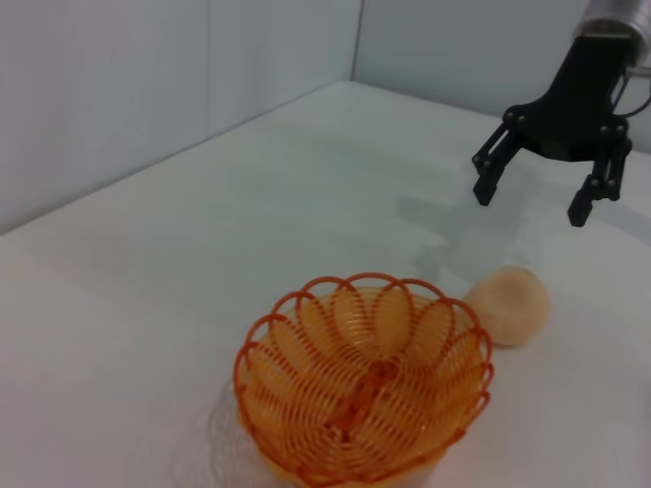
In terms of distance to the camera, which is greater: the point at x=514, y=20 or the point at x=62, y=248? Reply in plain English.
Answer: the point at x=514, y=20
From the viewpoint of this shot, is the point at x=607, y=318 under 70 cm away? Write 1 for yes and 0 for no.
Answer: 1
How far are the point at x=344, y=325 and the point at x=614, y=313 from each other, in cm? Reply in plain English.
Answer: It's about 24.9 cm.
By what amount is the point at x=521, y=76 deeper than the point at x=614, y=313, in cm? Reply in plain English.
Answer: My estimate is 37.6 cm.
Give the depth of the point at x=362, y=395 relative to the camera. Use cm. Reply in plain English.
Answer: Depth: 40.1 cm.
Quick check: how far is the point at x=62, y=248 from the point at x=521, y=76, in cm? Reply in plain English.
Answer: ~68.4 cm
